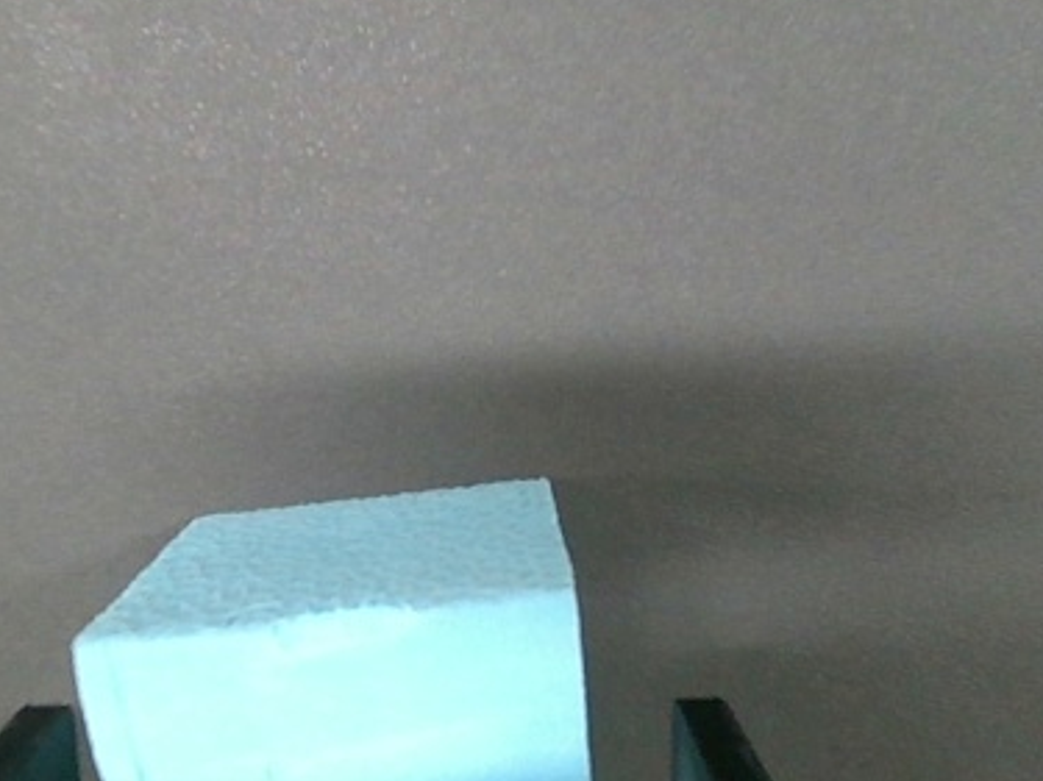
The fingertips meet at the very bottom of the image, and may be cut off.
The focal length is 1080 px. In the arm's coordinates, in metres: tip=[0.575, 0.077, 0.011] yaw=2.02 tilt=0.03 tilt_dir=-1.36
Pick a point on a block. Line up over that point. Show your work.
Block: pixel (343, 735)
Spot straight below the gripper: (380, 777)
Error right in the image ≈ 0.001 m
Error up in the image ≈ 0.026 m
Image right, in the arm's axes = (cos(yaw), sin(yaw)) = (cos(2.02), sin(2.02)) = (-0.434, 0.901)
Image up, in the arm's axes = (-sin(yaw), cos(yaw)) = (-0.901, -0.434)
Move = error right × image right + error up × image up = 0.001 × (-0.434, 0.901) + 0.026 × (-0.901, -0.434) = (-0.024, -0.010) m
Goal = tip + move = (0.575, 0.077) + (-0.024, -0.010) = (0.551, 0.067) m
Distance to move = √((-0.024)² + (-0.010)²) = 0.026 m
Lined up before moving (within 0.02 m)? 0.026 ≥ 0.02, so no
